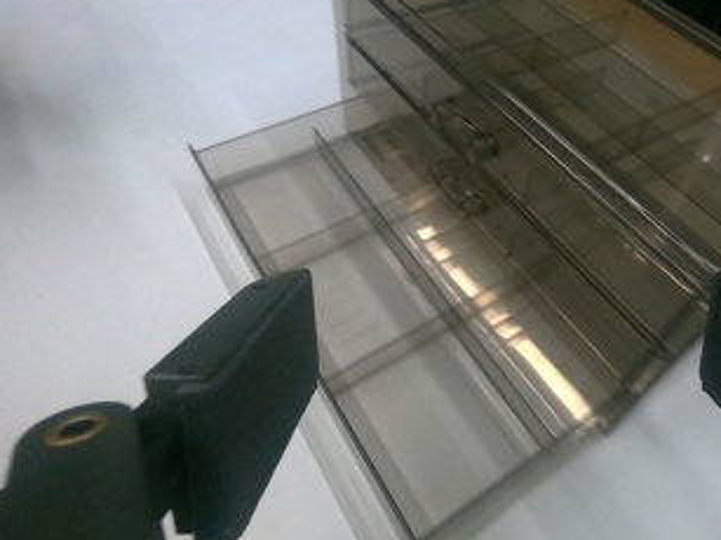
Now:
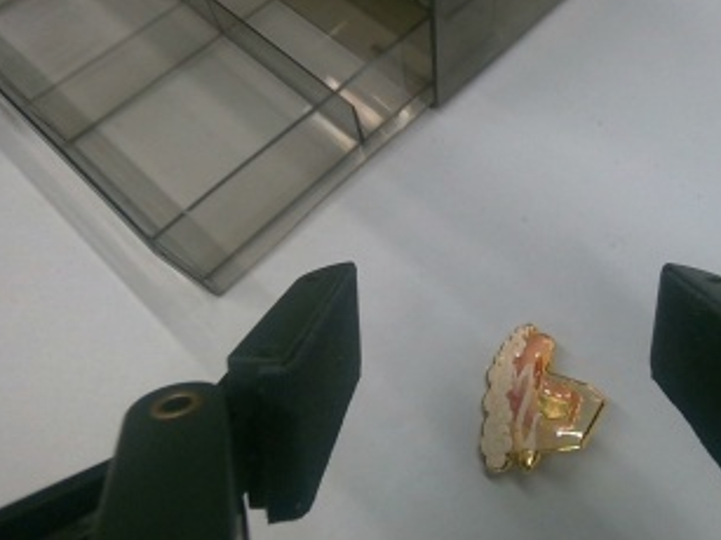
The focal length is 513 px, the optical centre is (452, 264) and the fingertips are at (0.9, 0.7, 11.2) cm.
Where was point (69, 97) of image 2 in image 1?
[334, 357]
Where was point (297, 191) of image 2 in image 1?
[489, 480]
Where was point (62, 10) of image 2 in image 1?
[336, 279]
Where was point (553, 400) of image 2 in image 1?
out of view
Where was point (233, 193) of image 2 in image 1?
[443, 473]
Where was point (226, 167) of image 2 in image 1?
[440, 448]
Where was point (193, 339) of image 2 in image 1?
out of view
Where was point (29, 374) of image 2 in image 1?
out of view
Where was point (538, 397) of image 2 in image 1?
out of view
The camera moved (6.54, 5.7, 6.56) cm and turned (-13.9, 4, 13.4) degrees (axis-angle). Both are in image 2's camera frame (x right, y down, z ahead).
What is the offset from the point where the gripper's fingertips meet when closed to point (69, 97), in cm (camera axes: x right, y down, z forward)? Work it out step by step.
Match in image 1: (334, 357)
Lens distortion: small
Without the rotation = (334, 357) rotated by (13.9, -4, -13.4) degrees = (309, 262)
Parallax in x = 309 - 69 = 240 px
Pixels from centre = 309 - 452 = -143 px
Depth = (focal length * move right - pixels from centre * move ahead) / parallax = (513 * 6.54 - (-143) * 6.56) / 240 = (3355.02 - (-938.08)) / 240 = 4293.1 / 240 = 17.9 cm
Right of the camera: about -13.6 cm
Down from the camera: about -5.9 cm
From the fingertips = (right, down, depth) - fingertips = (-13.6, -5.9, 17.9) - (0.9, 0.7, 11.2) = (-14.5, -6.6, 6.7) cm
Would the fingertips close on that exact spot? no
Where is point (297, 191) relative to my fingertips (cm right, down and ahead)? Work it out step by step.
Match in image 1: (489, 480)
Lens distortion: small
Without the rotation = (489, 480) rotated by (13.9, -4, -13.4) degrees = (484, 336)
Parallax in x = 484 - 297 = 187 px
Pixels from centre = 484 - 452 = 32 px
Depth = (focal length * move right - pixels from centre * move ahead) / parallax = (513 * 6.54 - 32 * 6.56) / 187 = (3355.02 - 209.92) / 187 = 3145.1 / 187 = 16.8 cm
Right of the camera = (x - centre x) * depth / focal length = (297 - 452) * 16.8 / 513 = -5.1 cm
Down from the camera = (y - centre y) * depth / focal length = (191 - 264) * 16.8 / 513 = -2.4 cm
From the fingertips = (right, down, depth) - fingertips = (-5.1, -2.4, 16.8) - (0.9, 0.7, 11.2) = (-6.0, -3.1, 5.6) cm
Would the fingertips close on that exact spot? no
